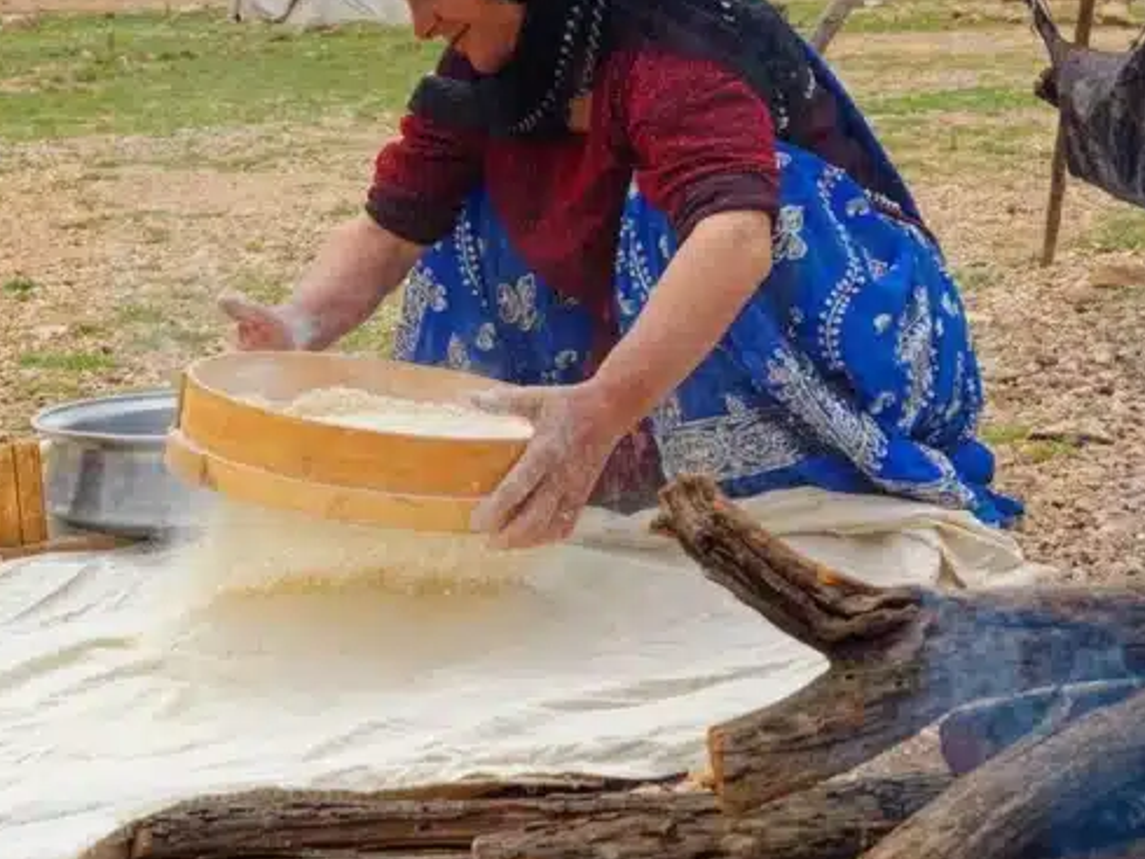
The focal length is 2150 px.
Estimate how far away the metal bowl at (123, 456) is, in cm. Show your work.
Edge pixels: (44, 492), (193, 492)
Actual size ~ 25.2 cm
Size in pixels = 193 - 44 = 149 px
Distance from the camera = focal length * actual size / size in pixels = 2150 * 25.2 / 149 = 363.6 cm
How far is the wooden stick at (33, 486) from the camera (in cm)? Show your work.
Edge pixels: (26, 439), (35, 546)
Actual size ~ 18.6 cm
Size in pixels = sqrt((35 - 26)**2 + (546 - 439)**2) = 107 px
Distance from the camera = focal length * actual size / size in pixels = 2150 * 18.6 / 107 = 373.7 cm
